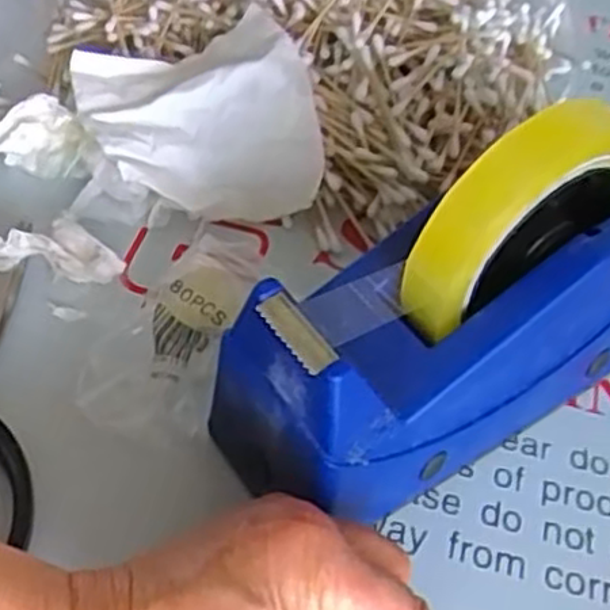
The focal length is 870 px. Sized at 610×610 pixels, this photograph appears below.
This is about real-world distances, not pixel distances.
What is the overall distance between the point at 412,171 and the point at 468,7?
0.089m

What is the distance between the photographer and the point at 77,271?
39.8cm

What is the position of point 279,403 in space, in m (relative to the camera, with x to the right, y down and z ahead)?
(-0.008, 0.033, 0.292)

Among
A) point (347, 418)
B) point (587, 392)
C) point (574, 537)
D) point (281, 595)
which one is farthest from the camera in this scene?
point (587, 392)

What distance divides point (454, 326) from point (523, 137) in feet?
0.224

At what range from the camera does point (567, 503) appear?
35.4cm

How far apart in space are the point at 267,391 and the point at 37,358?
0.150 meters

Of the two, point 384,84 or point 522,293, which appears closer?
point 522,293

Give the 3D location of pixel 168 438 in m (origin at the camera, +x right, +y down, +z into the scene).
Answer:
(-0.054, 0.053, 0.344)

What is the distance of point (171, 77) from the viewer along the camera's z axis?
444mm

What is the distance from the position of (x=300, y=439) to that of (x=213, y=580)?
0.060 meters

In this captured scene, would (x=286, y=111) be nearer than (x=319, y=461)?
No

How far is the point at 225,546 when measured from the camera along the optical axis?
0.251m

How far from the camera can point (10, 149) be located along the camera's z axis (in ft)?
1.411

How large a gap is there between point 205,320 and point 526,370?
0.128 meters

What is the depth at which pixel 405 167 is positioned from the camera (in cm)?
42.2

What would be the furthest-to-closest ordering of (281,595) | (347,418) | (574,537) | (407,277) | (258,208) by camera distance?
(258,208), (574,537), (407,277), (347,418), (281,595)

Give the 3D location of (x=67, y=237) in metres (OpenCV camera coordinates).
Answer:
(-0.110, -0.031, 0.399)

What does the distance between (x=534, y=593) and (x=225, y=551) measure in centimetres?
14.0

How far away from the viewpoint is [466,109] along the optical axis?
0.441 m

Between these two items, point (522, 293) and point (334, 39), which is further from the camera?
point (334, 39)

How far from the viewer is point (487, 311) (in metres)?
0.303

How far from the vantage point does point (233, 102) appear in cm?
43.4
